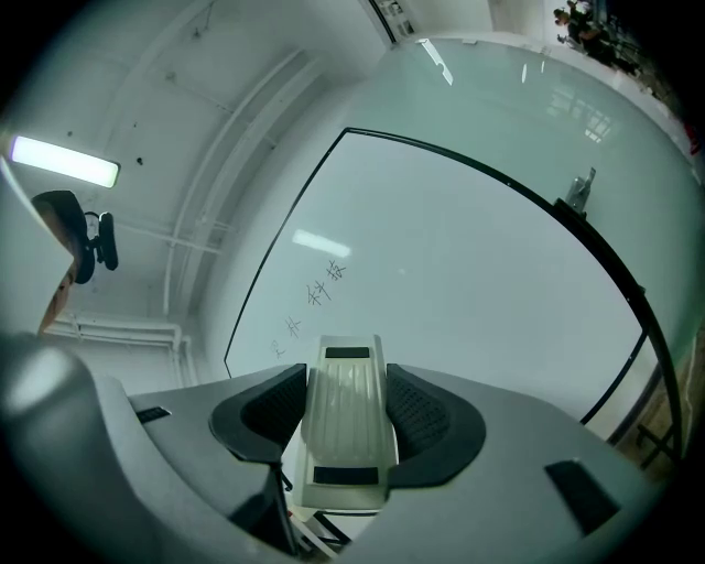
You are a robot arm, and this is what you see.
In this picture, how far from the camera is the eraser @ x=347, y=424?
7.6 cm
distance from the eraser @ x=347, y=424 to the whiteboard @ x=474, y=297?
25.2 cm
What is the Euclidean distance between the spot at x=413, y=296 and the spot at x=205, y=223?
195.5 cm
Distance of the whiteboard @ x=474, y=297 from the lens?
22.5 cm
